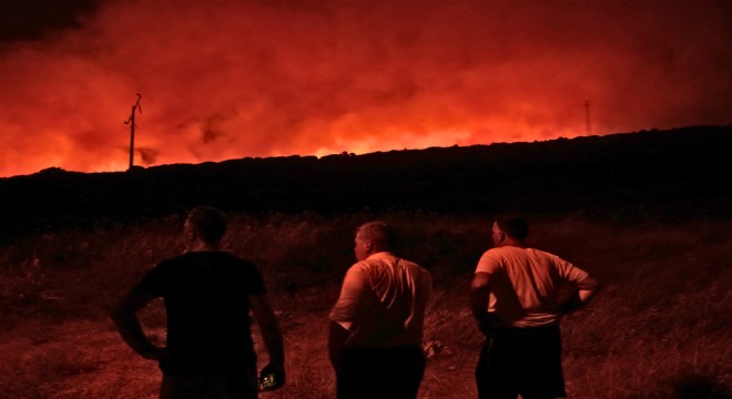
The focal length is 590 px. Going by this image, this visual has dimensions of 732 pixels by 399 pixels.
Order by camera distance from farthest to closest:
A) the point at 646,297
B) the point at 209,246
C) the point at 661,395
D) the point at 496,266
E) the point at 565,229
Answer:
1. the point at 565,229
2. the point at 646,297
3. the point at 661,395
4. the point at 496,266
5. the point at 209,246

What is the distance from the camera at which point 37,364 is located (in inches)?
268

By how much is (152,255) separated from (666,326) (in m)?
10.5

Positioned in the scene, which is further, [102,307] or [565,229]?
[565,229]

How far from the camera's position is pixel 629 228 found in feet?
58.1

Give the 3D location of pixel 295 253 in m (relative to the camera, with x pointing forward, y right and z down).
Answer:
(13.40, -1.61, 1.23)

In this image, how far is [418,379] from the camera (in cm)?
309

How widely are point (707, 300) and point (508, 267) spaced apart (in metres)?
6.37

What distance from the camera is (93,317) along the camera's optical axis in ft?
31.1

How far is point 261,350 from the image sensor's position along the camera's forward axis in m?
7.49

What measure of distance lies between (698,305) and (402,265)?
6912 millimetres

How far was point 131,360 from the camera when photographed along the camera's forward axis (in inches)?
283

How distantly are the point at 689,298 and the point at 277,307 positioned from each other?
6.52 metres

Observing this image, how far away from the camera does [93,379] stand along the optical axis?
651cm

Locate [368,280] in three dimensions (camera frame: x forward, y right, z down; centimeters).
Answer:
(297, 1, 41)

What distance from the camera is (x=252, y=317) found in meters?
10.2

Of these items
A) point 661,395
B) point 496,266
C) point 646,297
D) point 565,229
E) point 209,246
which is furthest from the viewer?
point 565,229

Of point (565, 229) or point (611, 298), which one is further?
point (565, 229)

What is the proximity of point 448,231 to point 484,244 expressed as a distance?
5.13ft

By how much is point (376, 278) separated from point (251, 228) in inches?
539

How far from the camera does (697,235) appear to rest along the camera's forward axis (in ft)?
50.4

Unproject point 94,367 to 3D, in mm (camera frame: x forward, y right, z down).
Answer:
(6938, -3201, 1983)
